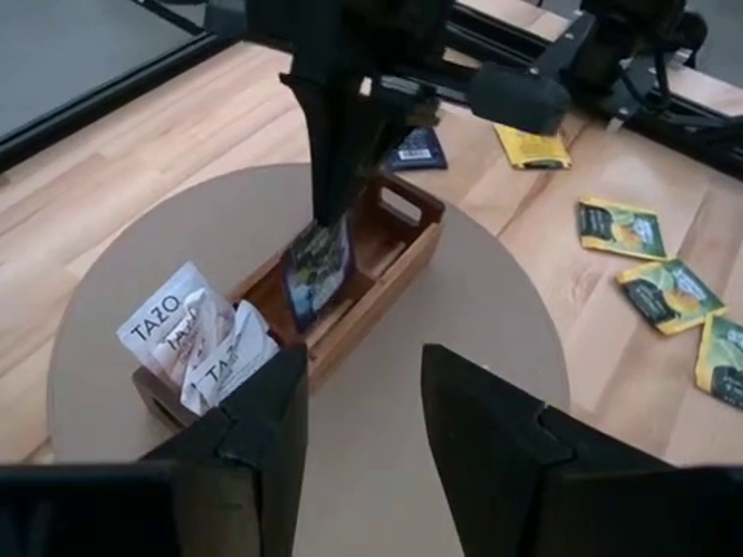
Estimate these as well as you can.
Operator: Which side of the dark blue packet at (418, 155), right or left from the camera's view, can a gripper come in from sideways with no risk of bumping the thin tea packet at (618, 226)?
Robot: left
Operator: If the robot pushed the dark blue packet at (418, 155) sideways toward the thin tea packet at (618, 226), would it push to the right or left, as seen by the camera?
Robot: right
